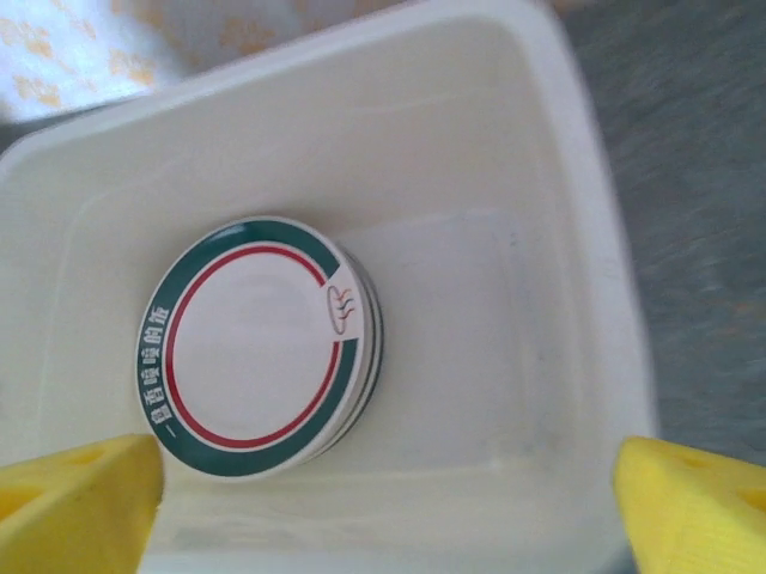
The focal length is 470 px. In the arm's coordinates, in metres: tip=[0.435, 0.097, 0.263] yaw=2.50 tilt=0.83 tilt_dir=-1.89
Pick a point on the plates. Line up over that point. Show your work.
Plates: at (259, 347)
Going straight down, the gripper lands at: (510, 445)
Error right in the image ≈ -0.167 m
Error up in the image ≈ 0.068 m
Image right, in the arm's axes = (cos(yaw), sin(yaw)) = (cos(2.50), sin(2.50)) = (-0.801, 0.598)
Image up, in the arm's axes = (-sin(yaw), cos(yaw)) = (-0.598, -0.801)
Move = error right · image right + error up · image up = -0.167 · (-0.801, 0.598) + 0.068 · (-0.598, -0.801) = (0.093, -0.154) m
Goal = tip + move = (0.435, 0.097) + (0.093, -0.154) = (0.528, -0.057) m
Length of the move = √(0.093² + (-0.154)²) = 0.180 m
Already lined up (within 0.02 m)? 0.180 ≥ 0.02, so no
